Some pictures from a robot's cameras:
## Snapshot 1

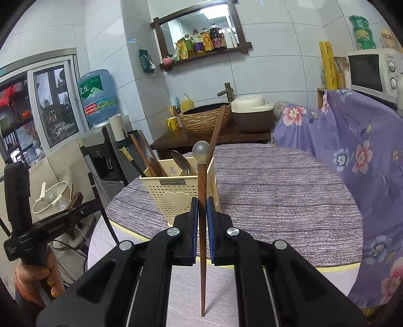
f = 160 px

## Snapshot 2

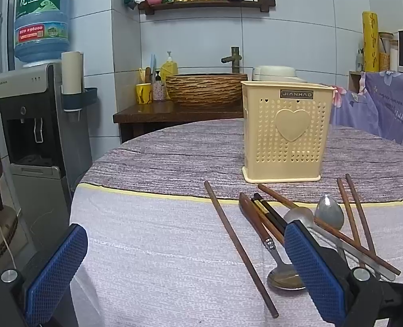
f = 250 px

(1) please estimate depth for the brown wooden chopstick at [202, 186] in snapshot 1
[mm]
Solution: 119 millimeters
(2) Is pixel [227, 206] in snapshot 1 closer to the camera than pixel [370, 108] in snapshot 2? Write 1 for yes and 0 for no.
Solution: 1
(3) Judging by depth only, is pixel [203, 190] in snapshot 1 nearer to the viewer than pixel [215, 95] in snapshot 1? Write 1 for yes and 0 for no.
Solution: 1
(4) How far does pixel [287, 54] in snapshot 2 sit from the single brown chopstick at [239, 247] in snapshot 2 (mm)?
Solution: 1334 millimeters
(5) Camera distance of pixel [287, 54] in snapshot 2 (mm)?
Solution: 1272 millimeters
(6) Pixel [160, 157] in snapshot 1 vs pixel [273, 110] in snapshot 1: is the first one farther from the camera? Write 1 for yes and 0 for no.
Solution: 1
